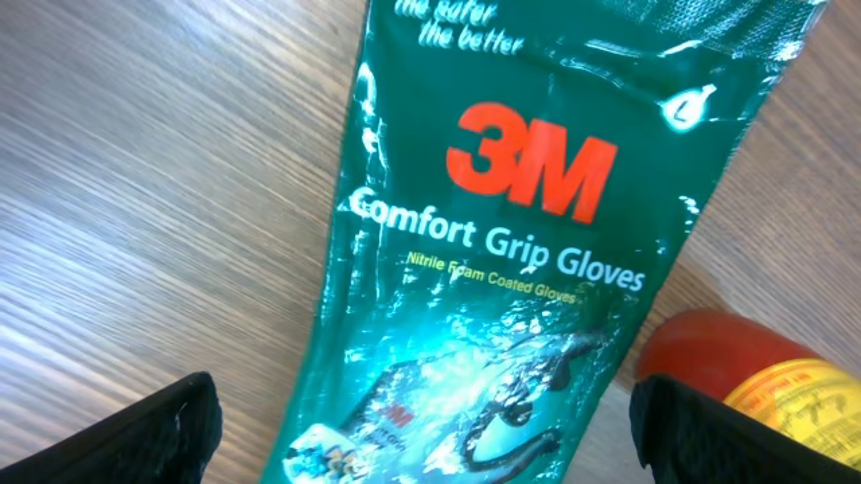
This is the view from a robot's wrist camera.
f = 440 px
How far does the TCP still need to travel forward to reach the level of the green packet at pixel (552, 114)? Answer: 84 millimeters
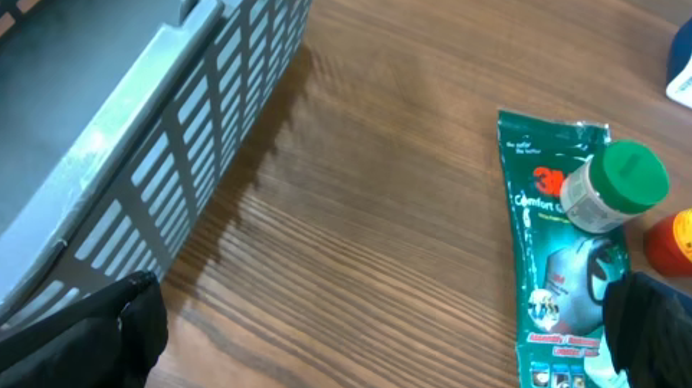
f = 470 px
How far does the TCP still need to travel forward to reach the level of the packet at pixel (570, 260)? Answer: 279 millimeters
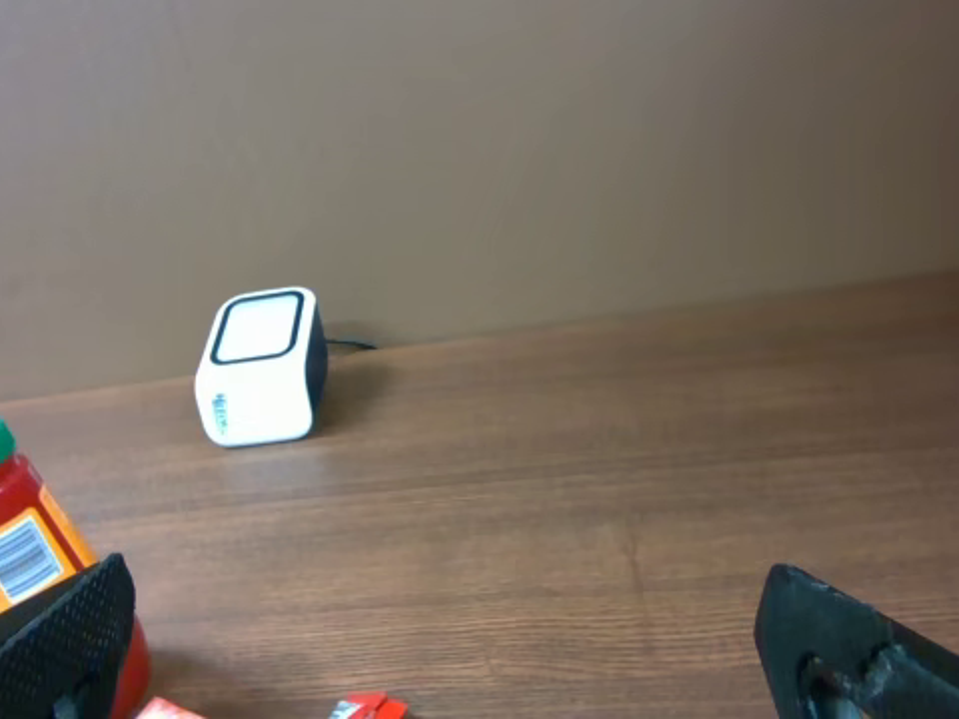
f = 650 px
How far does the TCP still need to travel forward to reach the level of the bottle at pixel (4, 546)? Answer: 128 millimeters
